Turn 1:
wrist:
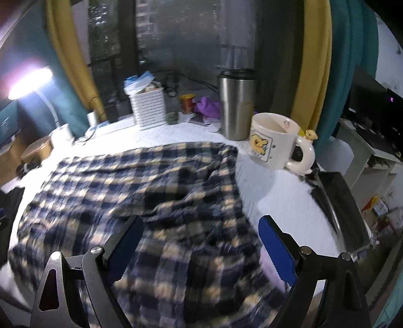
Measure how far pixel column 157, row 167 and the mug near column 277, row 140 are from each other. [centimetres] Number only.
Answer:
22.5
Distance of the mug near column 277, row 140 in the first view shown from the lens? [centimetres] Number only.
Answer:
25.5
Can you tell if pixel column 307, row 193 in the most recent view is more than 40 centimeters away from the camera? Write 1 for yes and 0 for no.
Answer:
0
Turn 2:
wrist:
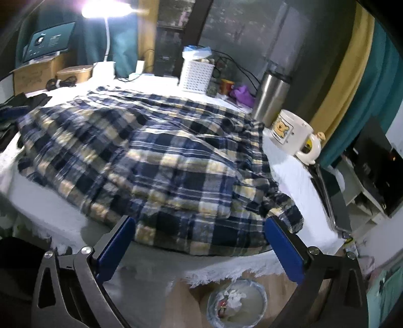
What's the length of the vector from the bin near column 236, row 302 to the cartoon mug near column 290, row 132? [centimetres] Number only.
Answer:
73.4
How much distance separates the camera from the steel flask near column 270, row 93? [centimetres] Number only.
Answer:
35.1
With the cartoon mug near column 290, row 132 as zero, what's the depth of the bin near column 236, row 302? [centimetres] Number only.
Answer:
21.1
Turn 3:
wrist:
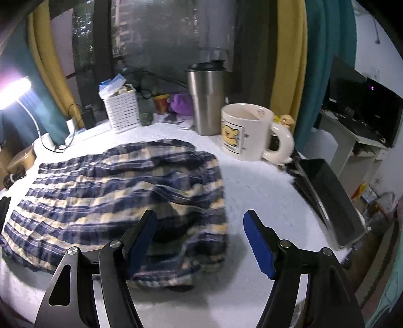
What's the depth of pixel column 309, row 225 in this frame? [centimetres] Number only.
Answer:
16.4
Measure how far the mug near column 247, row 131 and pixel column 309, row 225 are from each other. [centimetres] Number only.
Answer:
17.4
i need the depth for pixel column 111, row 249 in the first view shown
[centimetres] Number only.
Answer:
6.2
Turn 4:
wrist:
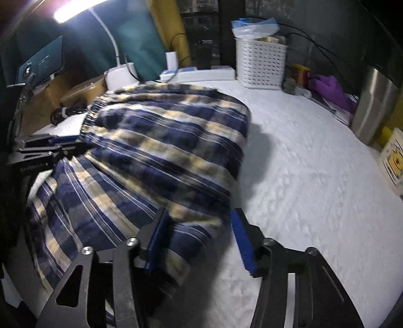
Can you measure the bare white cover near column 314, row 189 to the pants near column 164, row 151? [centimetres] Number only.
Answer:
16.0
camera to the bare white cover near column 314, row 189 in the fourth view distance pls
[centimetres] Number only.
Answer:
13.5
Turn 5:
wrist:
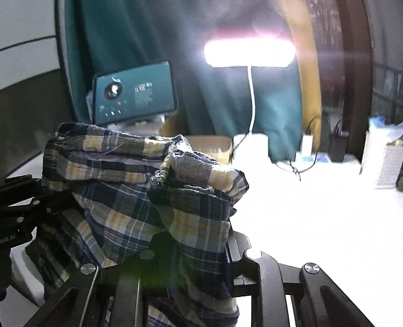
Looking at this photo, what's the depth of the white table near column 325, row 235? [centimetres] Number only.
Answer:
26.0
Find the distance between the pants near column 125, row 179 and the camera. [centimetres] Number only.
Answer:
12.9
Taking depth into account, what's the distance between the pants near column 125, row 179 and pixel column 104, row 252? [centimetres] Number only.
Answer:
5.9
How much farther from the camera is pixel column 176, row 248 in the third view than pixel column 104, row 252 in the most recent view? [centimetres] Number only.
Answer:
2.2
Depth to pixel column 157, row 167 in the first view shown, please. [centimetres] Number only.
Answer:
29.0
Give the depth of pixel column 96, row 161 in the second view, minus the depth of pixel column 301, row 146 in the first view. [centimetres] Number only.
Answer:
-10.5
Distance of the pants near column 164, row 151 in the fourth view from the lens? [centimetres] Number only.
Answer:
12.6
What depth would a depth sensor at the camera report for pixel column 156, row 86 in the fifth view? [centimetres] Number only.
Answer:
47.4
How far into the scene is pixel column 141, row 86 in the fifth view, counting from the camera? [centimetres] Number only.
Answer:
47.3
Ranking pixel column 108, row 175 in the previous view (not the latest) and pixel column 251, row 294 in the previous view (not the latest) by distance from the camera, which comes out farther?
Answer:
pixel column 108, row 175 in the previous view (not the latest)
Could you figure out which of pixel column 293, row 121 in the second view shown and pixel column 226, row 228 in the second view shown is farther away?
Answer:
pixel column 293, row 121 in the second view shown
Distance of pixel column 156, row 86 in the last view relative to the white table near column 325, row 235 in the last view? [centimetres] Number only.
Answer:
51.3
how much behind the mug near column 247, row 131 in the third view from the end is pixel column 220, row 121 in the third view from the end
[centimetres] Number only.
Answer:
10.0
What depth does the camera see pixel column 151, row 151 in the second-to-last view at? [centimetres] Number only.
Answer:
12.8
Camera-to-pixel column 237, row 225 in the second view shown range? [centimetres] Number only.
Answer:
12.4
